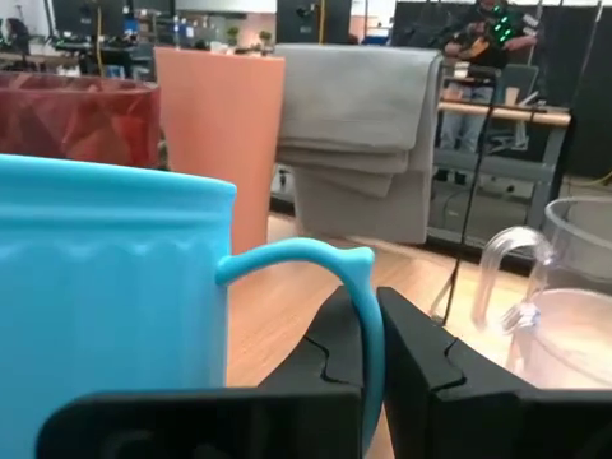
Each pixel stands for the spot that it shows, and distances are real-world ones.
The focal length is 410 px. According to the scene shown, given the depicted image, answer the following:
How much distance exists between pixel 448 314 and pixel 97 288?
287 millimetres

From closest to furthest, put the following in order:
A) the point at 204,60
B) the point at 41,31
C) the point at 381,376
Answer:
1. the point at 381,376
2. the point at 204,60
3. the point at 41,31

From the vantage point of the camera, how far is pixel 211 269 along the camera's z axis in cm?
8.9

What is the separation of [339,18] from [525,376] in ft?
10.32

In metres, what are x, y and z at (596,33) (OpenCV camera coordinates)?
(2.553, -1.725, 3.432)

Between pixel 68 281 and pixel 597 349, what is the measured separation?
6.63 inches

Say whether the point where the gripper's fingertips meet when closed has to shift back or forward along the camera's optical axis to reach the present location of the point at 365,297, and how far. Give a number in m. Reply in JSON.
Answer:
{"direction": "back", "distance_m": 0.023}

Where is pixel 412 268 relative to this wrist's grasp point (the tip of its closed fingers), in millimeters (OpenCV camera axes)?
(60, 9, 190)

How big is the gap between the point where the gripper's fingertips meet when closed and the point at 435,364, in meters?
0.04

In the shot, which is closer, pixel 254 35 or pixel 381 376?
pixel 381 376

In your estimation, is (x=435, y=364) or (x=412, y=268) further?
(x=412, y=268)

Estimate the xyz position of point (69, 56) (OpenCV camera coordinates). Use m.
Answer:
(-1.874, -1.375, 3.405)

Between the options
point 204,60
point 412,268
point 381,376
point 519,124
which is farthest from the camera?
point 519,124

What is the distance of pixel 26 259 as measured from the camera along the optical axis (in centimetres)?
6.8

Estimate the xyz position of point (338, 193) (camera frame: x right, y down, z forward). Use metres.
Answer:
(0.025, -0.027, 0.306)

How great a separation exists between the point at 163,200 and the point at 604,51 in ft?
15.34

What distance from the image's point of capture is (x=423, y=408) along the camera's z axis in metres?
0.07

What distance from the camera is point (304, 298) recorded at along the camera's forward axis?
0.26 meters

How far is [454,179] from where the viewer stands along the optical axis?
9.131ft

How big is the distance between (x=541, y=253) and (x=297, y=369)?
4.88 inches

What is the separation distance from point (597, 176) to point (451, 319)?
14.873 feet

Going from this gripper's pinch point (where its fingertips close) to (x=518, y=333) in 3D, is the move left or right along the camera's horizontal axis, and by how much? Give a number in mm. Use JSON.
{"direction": "right", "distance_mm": 69}

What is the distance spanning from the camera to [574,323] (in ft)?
0.48

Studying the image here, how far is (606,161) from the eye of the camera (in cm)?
379.2

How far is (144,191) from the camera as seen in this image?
0.244 feet

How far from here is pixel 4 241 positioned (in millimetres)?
66

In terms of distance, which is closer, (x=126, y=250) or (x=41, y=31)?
(x=126, y=250)
